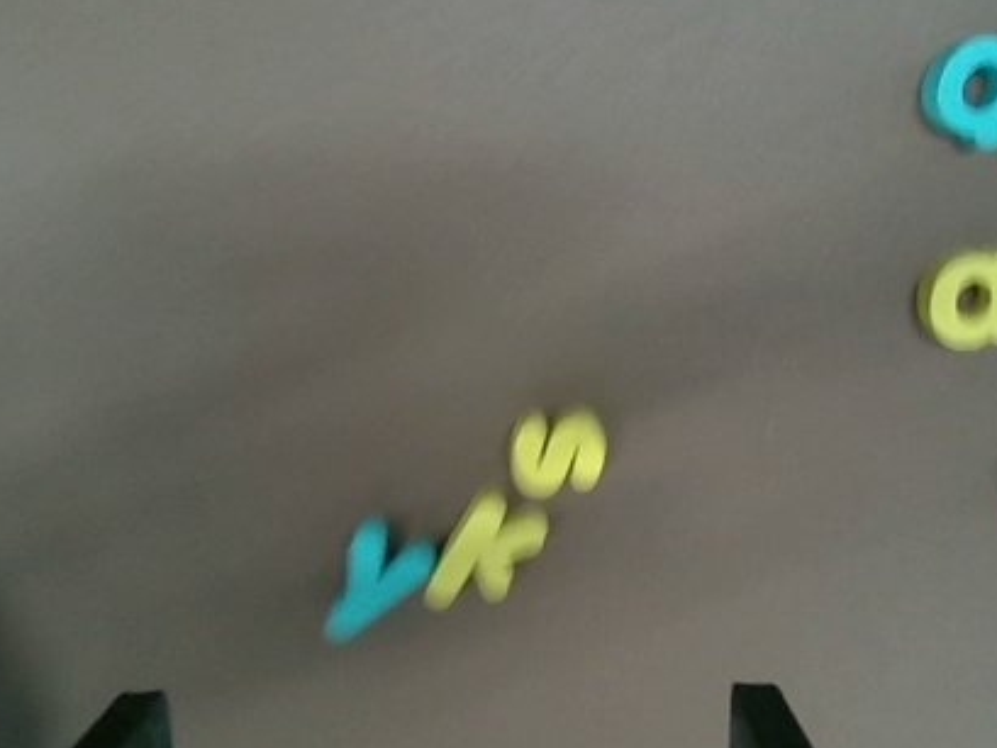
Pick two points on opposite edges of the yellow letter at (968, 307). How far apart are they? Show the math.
Physical size ≈ 2.7 cm
Endpoints: (968, 252), (968, 349)
Size in the image = 349 - 252 = 97 px
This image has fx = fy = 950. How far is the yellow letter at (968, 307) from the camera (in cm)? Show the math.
Distance = focal length · physical size / size in the image = 950 · 2.7 / 97 = 26.4 cm
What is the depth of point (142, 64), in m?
0.221
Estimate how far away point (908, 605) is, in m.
0.286
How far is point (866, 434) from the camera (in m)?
0.268
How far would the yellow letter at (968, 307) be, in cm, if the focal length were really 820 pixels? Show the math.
Distance = focal length · physical size / size in the image = 820 · 2.7 / 97 = 22.8 cm
